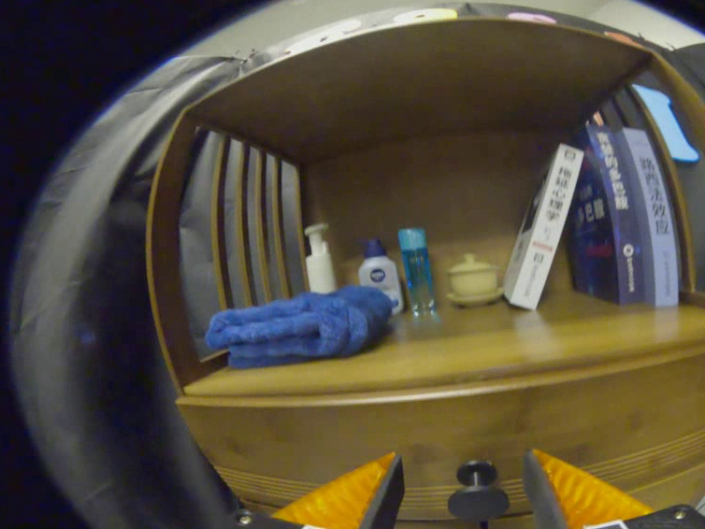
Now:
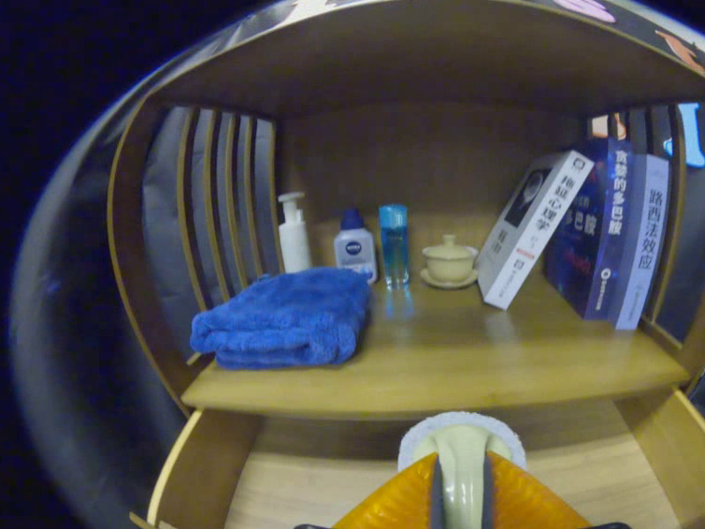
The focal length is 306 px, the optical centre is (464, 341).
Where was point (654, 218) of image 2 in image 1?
[653, 183]
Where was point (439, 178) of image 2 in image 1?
[454, 207]
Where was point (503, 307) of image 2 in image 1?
[531, 307]
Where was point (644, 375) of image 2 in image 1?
[696, 328]
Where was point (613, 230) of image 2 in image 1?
[621, 205]
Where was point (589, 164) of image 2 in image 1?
[579, 154]
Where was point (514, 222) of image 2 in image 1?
[528, 227]
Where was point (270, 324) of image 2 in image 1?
[282, 313]
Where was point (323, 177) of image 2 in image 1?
[347, 216]
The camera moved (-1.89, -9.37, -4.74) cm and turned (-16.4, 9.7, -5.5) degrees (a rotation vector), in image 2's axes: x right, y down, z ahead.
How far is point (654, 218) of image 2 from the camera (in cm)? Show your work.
In image 1: (653, 183)
Lens distortion: too large to triangulate
Estimated depth ≈ 26.6 cm
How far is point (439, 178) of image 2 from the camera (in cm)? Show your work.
In image 1: (454, 207)
Lens distortion: too large to triangulate
Estimated depth ≈ 43.3 cm
